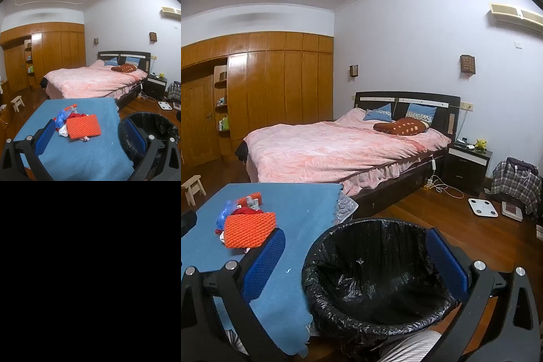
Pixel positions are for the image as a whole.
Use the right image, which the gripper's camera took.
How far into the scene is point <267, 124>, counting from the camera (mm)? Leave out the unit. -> 2798
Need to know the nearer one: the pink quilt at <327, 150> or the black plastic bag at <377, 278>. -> black plastic bag
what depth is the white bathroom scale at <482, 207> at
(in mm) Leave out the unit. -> 1353
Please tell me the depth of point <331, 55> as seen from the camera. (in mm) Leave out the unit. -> 3054
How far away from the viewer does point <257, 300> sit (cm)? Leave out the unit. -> 22.8
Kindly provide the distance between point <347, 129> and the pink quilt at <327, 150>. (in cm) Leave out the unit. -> 93.4
